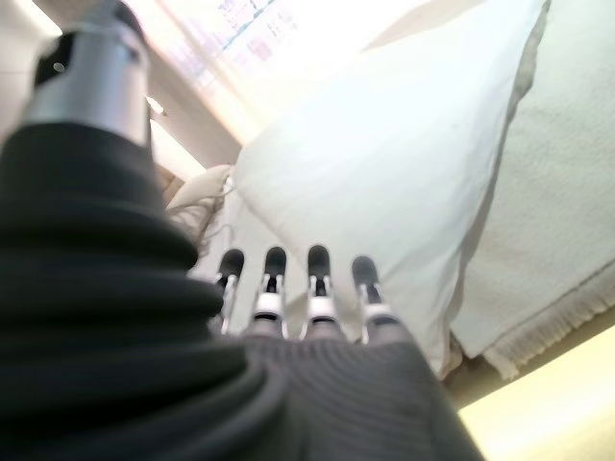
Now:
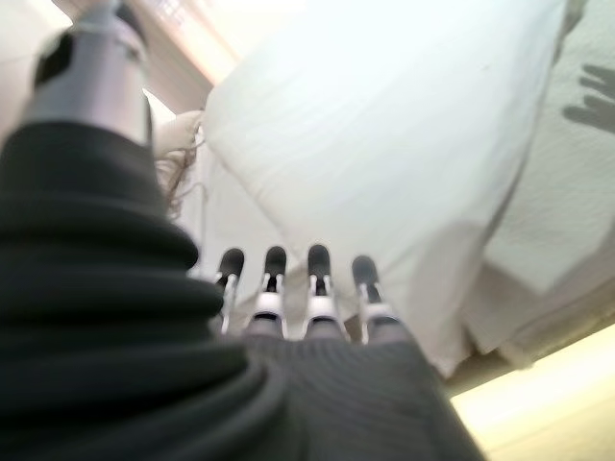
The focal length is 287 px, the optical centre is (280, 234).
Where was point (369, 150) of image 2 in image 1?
[367, 189]
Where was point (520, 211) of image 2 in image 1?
[492, 235]
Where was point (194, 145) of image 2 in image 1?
[223, 193]
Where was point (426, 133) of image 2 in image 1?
[410, 176]
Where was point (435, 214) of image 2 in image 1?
[419, 236]
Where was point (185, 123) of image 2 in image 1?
[215, 175]
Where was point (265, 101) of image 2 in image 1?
[286, 155]
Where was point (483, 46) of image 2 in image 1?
[452, 112]
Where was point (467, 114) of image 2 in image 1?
[440, 161]
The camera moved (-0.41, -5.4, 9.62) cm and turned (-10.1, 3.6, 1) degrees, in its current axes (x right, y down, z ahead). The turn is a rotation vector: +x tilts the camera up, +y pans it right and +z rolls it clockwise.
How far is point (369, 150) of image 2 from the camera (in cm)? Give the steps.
Same point in image 1: (367, 189)
Lens distortion: small
With the camera's turn undone = (367, 189) rotated by (10.1, -3.6, -1) degrees = (350, 135)
Parallax in x = 350 - 369 = -19 px
Pixels from centre = 350 - 280 = 70 px
Depth = (focal length * move right - pixels from centre * move ahead) / parallax = (287 * (-0.41) - 70 * 9.62) / (-19) = (-117.67 - 673.4) / (-19) = -791.07 / (-19) = 41.6 cm
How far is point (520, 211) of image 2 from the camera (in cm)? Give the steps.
Same point in image 1: (492, 235)
Lens distortion: small
With the camera's turn undone = (492, 235) rotated by (10.1, -3.6, -1) degrees = (468, 181)
Parallax in x = 468 - 520 = -52 px
Pixels from centre = 468 - 280 = 188 px
Depth = (focal length * move right - pixels from centre * move ahead) / parallax = (287 * (-0.41) - 188 * 9.62) / (-52) = (-117.67 - 1808.56) / (-52) = -1926.23 / (-52) = 37.0 cm
